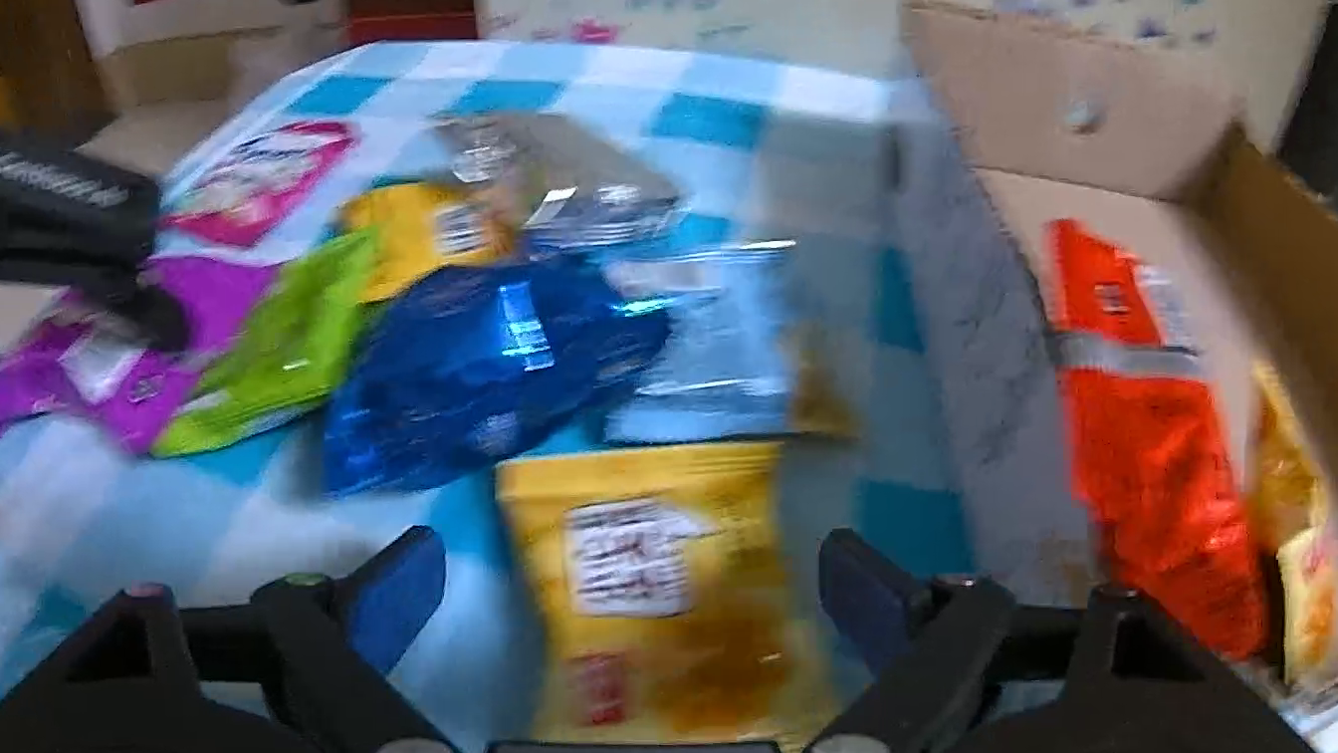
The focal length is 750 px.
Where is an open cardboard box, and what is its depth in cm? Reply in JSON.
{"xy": [1090, 125], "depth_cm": 28.2}
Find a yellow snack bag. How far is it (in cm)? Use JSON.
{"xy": [662, 573], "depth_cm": 13.8}
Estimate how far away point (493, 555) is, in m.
0.18
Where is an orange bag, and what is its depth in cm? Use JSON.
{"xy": [1150, 433], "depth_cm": 10.8}
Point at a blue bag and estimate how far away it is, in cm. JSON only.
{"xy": [483, 374], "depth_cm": 17.5}
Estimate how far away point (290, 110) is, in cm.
38.3
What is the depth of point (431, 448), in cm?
17.9
